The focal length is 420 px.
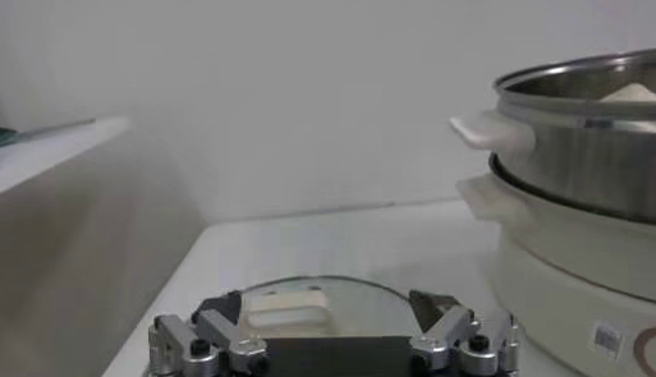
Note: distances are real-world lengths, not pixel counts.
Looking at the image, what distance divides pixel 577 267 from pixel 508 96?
136 millimetres

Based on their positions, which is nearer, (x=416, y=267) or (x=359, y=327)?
(x=359, y=327)

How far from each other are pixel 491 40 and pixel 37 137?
2.063 feet

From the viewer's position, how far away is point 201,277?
55.1 centimetres

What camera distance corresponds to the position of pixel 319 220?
68.9 cm

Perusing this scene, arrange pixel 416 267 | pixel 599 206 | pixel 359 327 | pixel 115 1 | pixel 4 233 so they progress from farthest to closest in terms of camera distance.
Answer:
pixel 4 233, pixel 115 1, pixel 416 267, pixel 359 327, pixel 599 206

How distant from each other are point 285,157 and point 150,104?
0.766 ft

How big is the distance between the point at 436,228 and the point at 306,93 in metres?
0.280

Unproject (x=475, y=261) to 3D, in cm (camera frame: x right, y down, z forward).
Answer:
(17.8, 8.9, 51.7)

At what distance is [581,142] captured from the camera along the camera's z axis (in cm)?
27.4

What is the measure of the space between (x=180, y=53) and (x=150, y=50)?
0.158 ft

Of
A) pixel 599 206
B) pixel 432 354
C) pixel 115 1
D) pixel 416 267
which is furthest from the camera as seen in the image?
pixel 115 1

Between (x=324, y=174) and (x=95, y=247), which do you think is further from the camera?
(x=95, y=247)

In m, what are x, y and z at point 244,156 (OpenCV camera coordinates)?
(-0.138, -0.052, 0.688)

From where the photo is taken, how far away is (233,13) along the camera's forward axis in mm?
615

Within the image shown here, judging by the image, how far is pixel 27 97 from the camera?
0.659 meters

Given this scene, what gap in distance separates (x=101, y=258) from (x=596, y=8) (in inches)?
35.13

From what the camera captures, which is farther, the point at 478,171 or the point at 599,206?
the point at 478,171

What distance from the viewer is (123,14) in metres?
0.617

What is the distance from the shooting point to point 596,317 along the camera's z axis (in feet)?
0.980

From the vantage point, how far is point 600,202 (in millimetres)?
274

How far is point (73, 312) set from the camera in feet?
2.616

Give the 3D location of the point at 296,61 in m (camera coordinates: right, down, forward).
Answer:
(-0.049, -0.190, 0.636)
